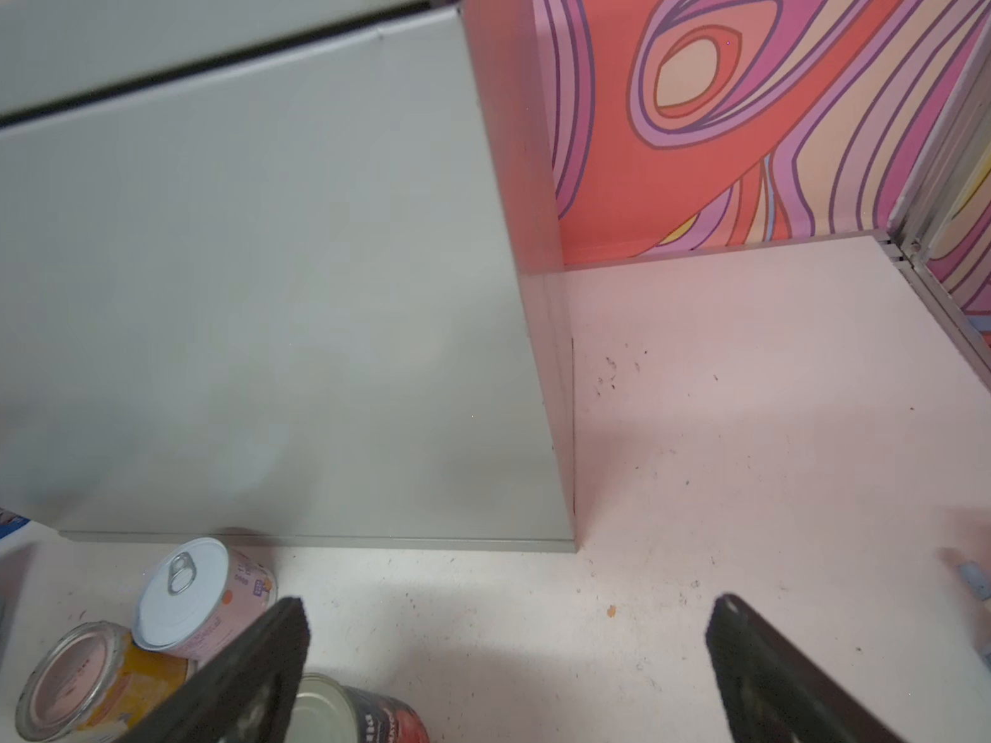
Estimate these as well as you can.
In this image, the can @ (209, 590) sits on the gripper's left.
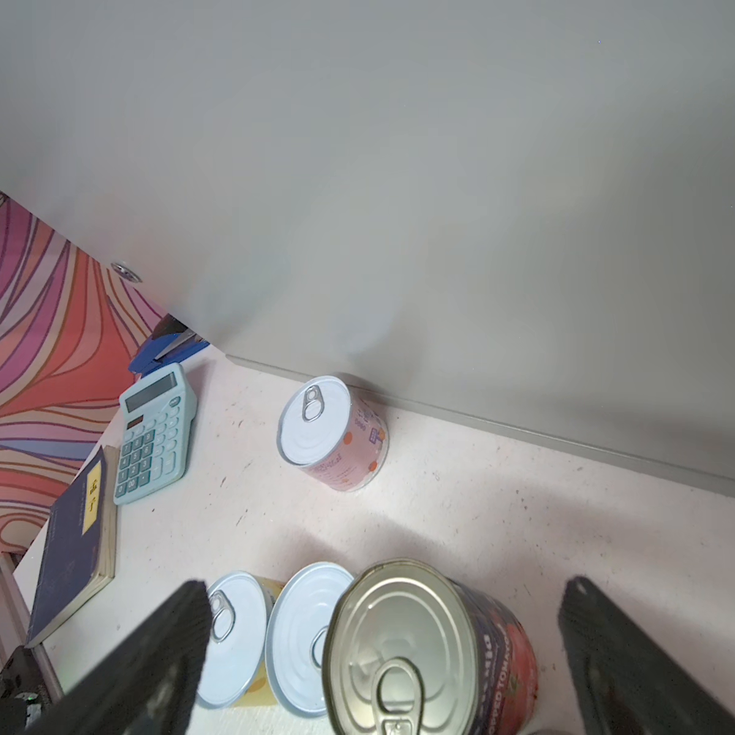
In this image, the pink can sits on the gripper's left.
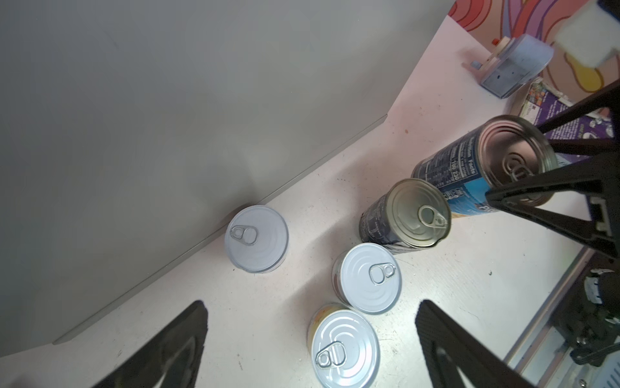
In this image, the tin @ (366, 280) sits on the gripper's right.
